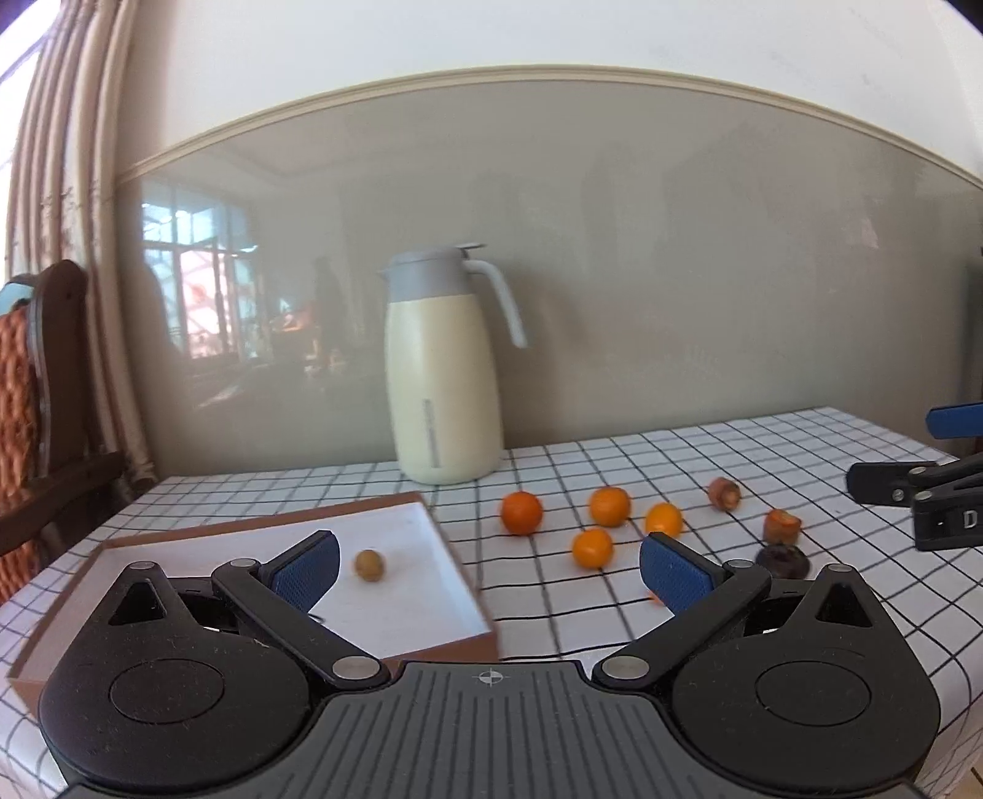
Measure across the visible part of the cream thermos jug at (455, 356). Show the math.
Physical size ≈ 27.2 cm
Opposite edges: (446, 247), (467, 479)
Size in the image = √((467 - 446)² + (479 - 247)²) = 233 px
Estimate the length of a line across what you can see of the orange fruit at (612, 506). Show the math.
Physical size ≈ 3.8 cm
Opposite edges: (588, 506), (630, 506)
Size in the image = 630 - 588 = 42 px
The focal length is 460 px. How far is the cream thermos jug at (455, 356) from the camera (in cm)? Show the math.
Depth = focal length × physical size / size in the image = 460 × 27.2 / 233 = 53.7 cm
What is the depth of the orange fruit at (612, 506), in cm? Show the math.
Depth = focal length × physical size / size in the image = 460 × 3.8 / 42 = 41.6 cm
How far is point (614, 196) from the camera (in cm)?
60.1
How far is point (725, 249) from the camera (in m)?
0.621
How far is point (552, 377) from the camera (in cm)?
66.2
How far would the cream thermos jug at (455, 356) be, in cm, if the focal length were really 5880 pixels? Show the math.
Depth = focal length × physical size / size in the image = 5880 × 27.2 / 233 = 686.4 cm
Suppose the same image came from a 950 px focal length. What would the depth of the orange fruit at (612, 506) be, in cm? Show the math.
Depth = focal length × physical size / size in the image = 950 × 3.8 / 42 = 86.0 cm
